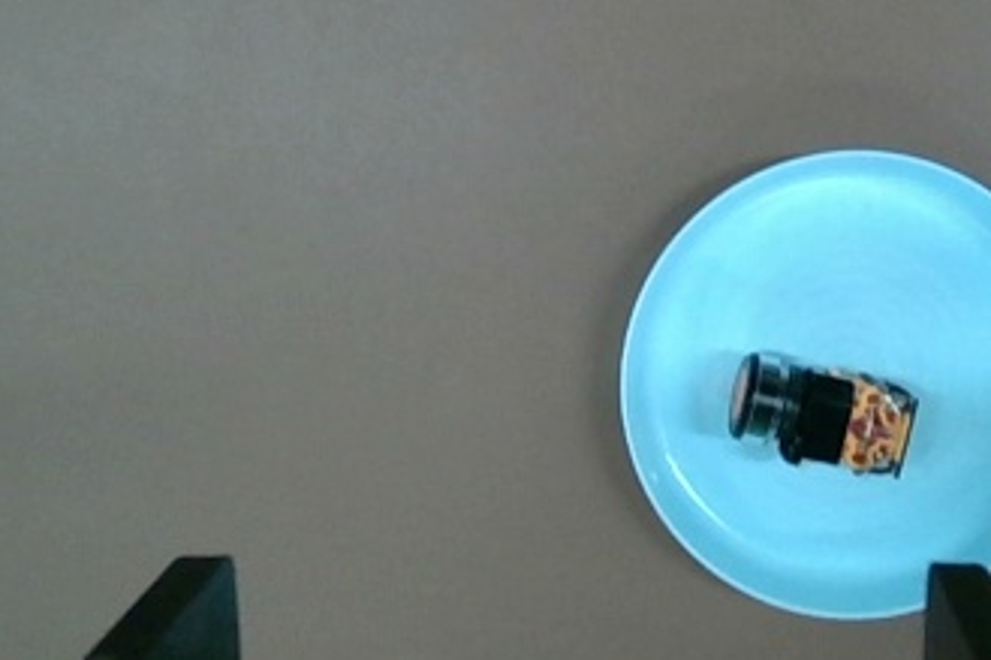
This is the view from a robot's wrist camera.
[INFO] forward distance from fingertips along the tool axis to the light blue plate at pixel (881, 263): 31 cm
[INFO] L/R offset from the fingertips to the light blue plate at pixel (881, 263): right 10 cm
